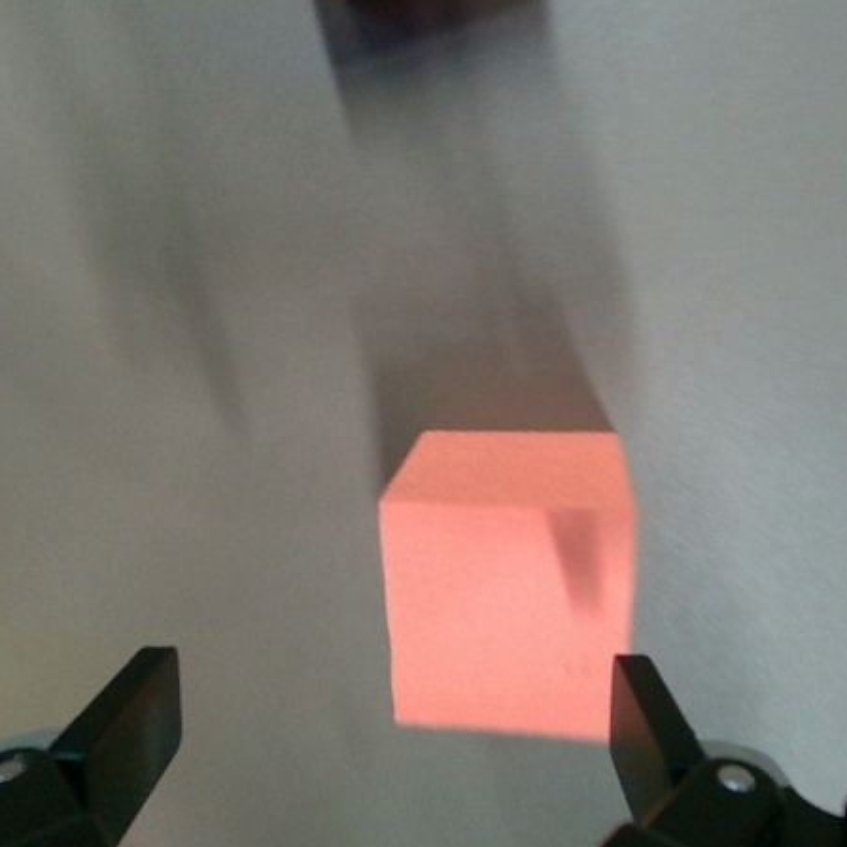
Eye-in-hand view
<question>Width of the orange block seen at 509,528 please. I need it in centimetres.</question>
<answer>approximately 5.9 cm</answer>
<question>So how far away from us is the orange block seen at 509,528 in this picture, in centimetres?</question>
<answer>approximately 17.2 cm</answer>
